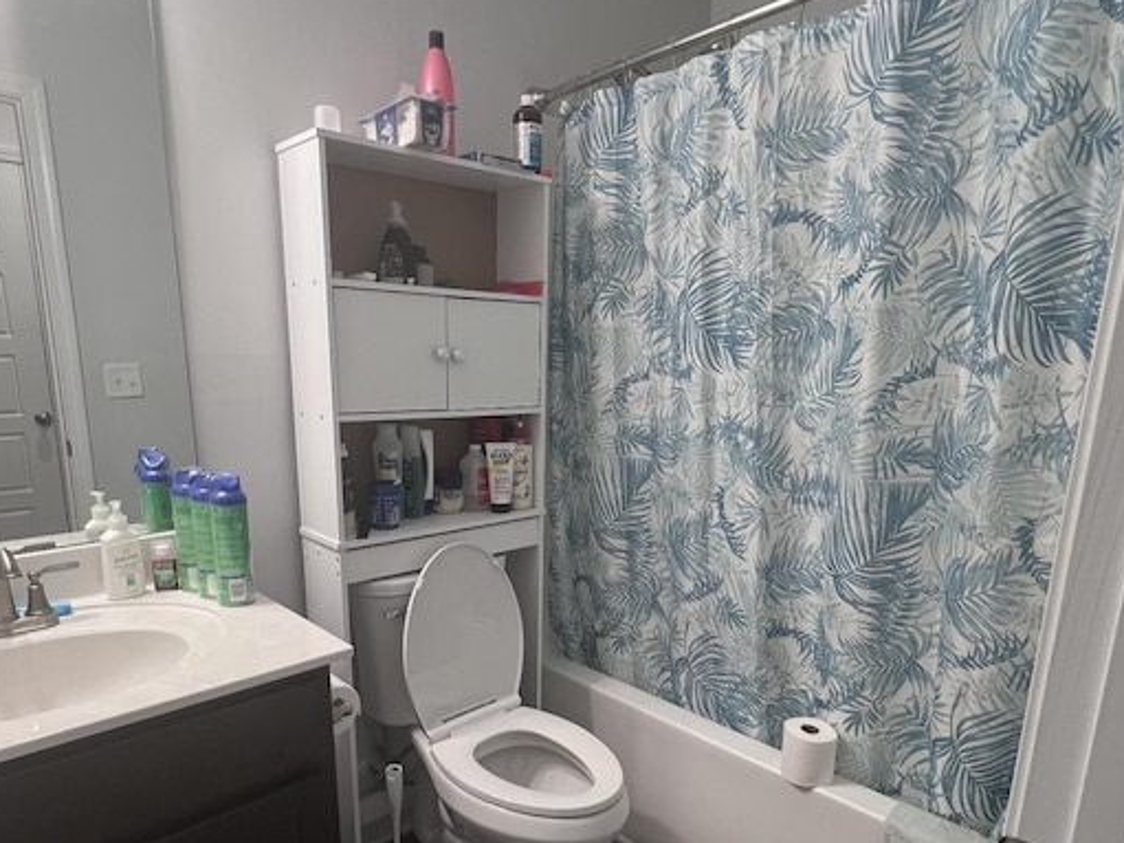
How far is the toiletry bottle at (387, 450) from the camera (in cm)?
183.3
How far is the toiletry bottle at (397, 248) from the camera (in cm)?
177.5
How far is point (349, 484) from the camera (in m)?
1.811
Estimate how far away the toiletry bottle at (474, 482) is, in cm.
204.1
